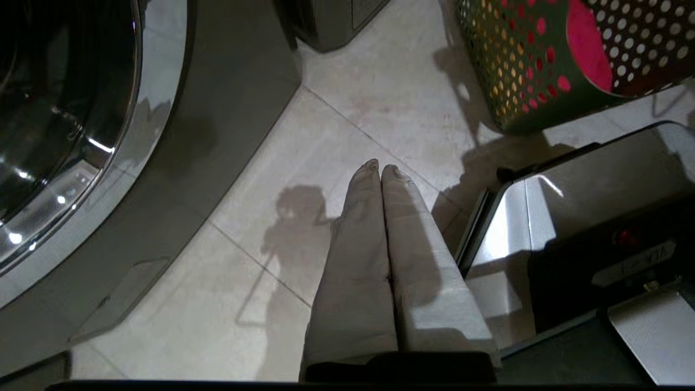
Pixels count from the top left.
Depth reading at the surface at 519,152 (cm)? -> 72.9 centimeters
Depth reading at the basket @ 522,65 (cm)? -> 53.8 centimeters
Depth reading at the surface at 530,156 (cm)? -> 72.8 centimeters
Depth reading at the surface at 73,306 (cm)? -> 48.1 centimeters
